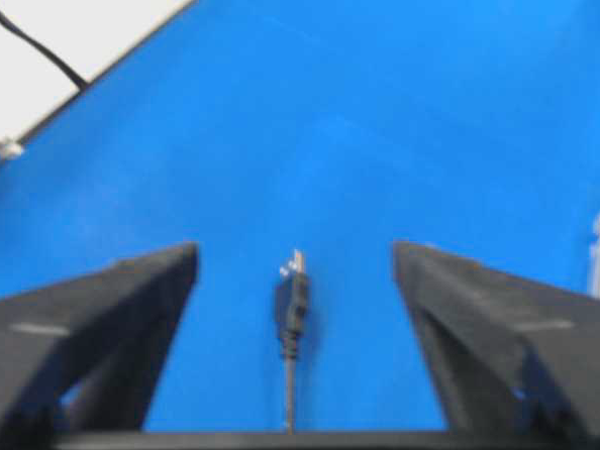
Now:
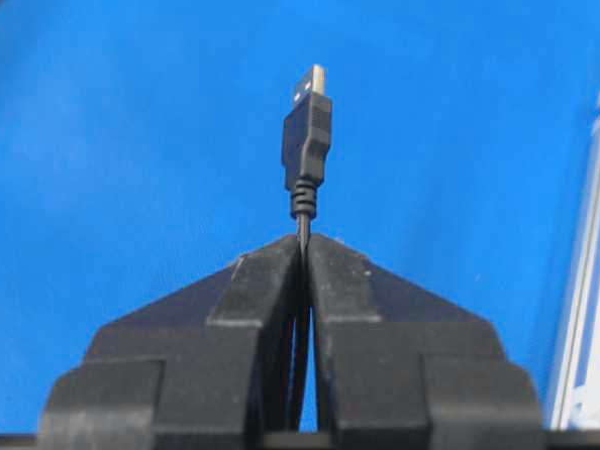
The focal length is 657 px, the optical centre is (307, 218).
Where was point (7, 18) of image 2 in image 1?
[72, 118]
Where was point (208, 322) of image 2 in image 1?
on the gripper
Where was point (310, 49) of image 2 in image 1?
[336, 164]
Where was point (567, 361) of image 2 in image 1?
out of view
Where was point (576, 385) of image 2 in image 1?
out of view
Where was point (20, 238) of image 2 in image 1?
hidden
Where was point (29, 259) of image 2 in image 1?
hidden
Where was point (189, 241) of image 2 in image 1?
[218, 324]
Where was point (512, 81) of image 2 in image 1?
[516, 205]
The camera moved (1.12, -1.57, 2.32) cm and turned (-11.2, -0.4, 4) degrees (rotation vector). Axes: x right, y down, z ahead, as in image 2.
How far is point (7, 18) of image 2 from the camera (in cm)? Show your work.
In image 1: (72, 118)
Lens distortion: small
Without the rotation = (72, 118) rotated by (11.2, 0.4, -4) degrees = (55, -1)
Disparity in x = 55 - 7 = 48 px
Pixels from centre = 55 - 307 = -252 px
Depth = (focal length · move right - pixels from centre · move ahead) / disparity = (657 · 1.12 - (-252) · 2.32) / 48 = (735.84 - (-584.64)) / 48 = 1320.48 / 48 = 27.5 cm
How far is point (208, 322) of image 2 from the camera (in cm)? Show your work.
In image 1: it moves with the camera, so can't triangulate
Estimated depth ≈ 9.4 cm
